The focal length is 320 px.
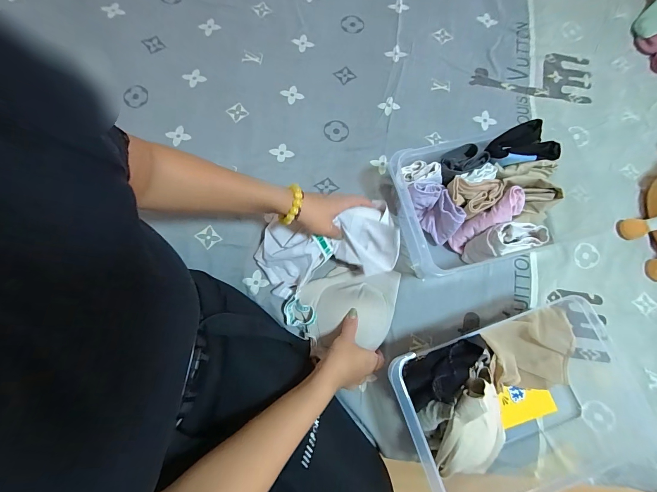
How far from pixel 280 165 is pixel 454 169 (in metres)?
0.341

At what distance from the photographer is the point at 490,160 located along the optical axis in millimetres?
562

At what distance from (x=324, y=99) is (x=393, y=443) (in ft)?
2.302

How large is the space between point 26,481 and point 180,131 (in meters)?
0.629

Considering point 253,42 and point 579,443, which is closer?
point 579,443

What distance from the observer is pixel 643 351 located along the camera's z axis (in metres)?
0.579

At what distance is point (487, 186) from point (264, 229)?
0.406 metres

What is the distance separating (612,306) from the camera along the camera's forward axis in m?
0.600

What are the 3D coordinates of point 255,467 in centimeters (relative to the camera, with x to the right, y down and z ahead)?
(-8.3, 25.3, 36.0)

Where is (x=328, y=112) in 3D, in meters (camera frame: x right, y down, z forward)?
(0.000, -0.295, 0.700)

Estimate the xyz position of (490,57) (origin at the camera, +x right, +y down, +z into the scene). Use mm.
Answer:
(370, -430, 720)

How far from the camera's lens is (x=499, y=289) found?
60.3 cm

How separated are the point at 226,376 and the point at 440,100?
68.5 cm

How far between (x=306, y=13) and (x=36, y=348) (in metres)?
0.853

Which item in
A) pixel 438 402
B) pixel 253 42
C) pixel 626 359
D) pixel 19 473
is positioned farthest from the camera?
pixel 253 42

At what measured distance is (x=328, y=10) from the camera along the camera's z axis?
2.470 feet

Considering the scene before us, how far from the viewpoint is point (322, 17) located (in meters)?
0.751

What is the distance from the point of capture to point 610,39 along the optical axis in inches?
28.96

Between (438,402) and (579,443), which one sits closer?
(438,402)

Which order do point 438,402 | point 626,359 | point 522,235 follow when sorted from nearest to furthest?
point 438,402 < point 522,235 < point 626,359

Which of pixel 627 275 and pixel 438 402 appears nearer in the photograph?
pixel 438 402

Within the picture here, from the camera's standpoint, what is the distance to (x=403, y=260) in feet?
2.037

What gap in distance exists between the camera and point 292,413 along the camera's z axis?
0.405m
